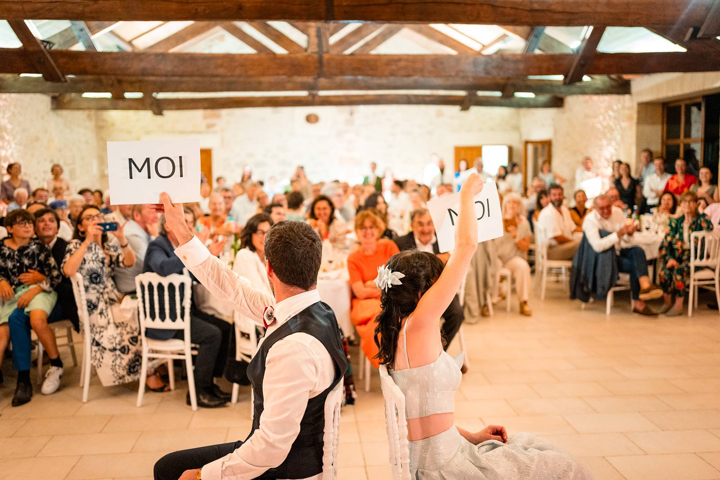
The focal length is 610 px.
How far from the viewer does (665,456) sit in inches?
117

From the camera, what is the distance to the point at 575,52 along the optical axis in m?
7.32

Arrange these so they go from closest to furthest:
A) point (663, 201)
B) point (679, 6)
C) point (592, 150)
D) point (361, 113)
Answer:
point (679, 6) → point (663, 201) → point (592, 150) → point (361, 113)

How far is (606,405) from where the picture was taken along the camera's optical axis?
143 inches

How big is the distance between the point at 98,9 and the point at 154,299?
2668 millimetres

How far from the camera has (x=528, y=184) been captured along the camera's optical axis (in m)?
14.3

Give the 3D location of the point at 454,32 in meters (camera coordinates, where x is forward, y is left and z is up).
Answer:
(11.86, -1.84, 4.04)

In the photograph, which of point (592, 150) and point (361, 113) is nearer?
point (592, 150)

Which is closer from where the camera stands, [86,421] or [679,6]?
[86,421]

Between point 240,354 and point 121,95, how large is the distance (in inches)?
282

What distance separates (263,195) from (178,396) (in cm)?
383

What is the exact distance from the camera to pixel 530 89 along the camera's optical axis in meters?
9.65

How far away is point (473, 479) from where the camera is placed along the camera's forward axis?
1.73 m

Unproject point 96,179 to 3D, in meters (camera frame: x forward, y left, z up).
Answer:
(13.85, 5.97, 1.36)

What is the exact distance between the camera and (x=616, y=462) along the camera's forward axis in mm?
2908

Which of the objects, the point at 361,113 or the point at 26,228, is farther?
the point at 361,113

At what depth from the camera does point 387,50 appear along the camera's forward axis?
14055 millimetres

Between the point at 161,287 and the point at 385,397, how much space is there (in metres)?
2.37

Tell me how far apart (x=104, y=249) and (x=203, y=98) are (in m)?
8.69

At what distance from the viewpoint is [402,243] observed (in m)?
4.66

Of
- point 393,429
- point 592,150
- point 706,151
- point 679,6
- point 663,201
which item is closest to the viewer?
point 393,429

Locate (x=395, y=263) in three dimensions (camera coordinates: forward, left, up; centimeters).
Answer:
(194, -11, -7)

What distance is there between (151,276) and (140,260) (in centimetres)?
61
